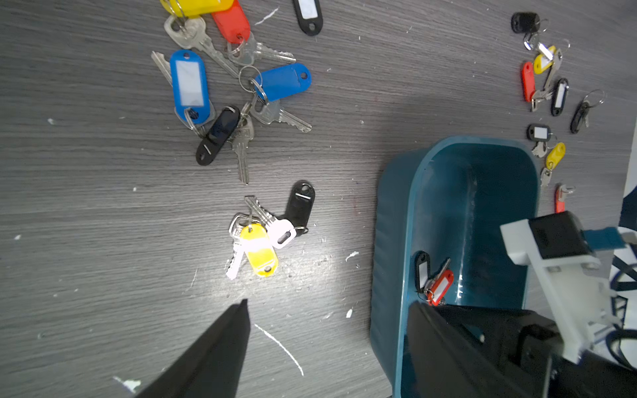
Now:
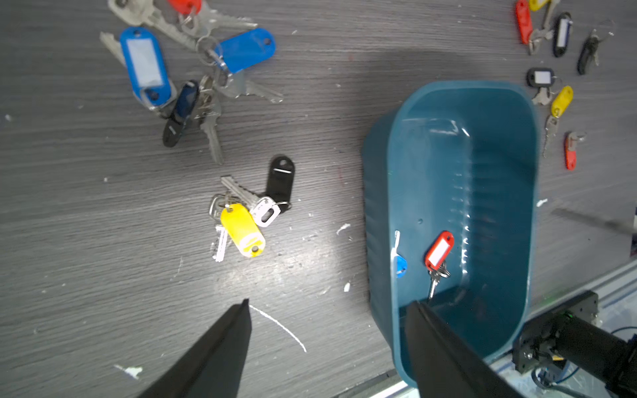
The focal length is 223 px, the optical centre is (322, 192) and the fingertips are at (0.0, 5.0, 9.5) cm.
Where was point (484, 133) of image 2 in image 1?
[490, 180]
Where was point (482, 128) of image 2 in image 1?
[489, 176]
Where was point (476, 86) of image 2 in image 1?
[492, 143]
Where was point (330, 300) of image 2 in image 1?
[332, 325]
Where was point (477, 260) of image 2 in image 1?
[471, 296]
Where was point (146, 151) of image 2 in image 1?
[177, 165]
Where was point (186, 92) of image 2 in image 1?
[224, 115]
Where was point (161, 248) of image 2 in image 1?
[177, 260]
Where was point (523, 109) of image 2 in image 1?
[528, 165]
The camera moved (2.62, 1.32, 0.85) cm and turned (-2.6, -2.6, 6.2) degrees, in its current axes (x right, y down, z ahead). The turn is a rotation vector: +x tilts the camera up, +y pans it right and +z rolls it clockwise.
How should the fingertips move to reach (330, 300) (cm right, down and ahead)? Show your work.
Same point in image 1: (332, 325)
Lens distortion: small
Without the rotation = (332, 325) rotated by (2.6, 2.6, -6.2) degrees = (355, 310)
Shift in x = 355 - 330 = 25 px
Pixels from centre = 355 - 322 = 33 px
Depth = (focal length × move right - pixels from centre × move ahead) / shift = (223 × 2.62 - 33 × 0.85) / 25 = (584.26 - 28.05) / 25 = 556.21 / 25 = 22.2 cm
Right of the camera ≈ 0.7 cm
Down from the camera ≈ 10.1 cm
From the fingertips = (right, down, depth) - fingertips = (0.7, 10.1, 22.2) - (0.0, 5.0, 9.5) = (0.7, 5.1, 12.7) cm
Between the fingers? no
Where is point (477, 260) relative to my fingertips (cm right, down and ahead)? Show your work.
Same point in image 1: (471, 296)
Lens distortion: small
Without the rotation = (471, 296) rotated by (2.6, 2.6, -6.2) degrees = (493, 270)
Shift in x = 493 - 477 = 16 px
Pixels from centre = 493 - 322 = 171 px
Depth = (focal length × move right - pixels from centre × move ahead) / shift = (223 × 2.62 - 171 × 0.85) / 16 = (584.26 - 145.35) / 16 = 438.91 / 16 = 27.4 cm
Right of the camera ≈ 19.0 cm
Down from the camera ≈ 7.8 cm
From the fingertips = (right, down, depth) - fingertips = (19.0, 7.8, 27.4) - (0.0, 5.0, 9.5) = (19.0, 2.8, 17.9) cm
Between the fingers? no
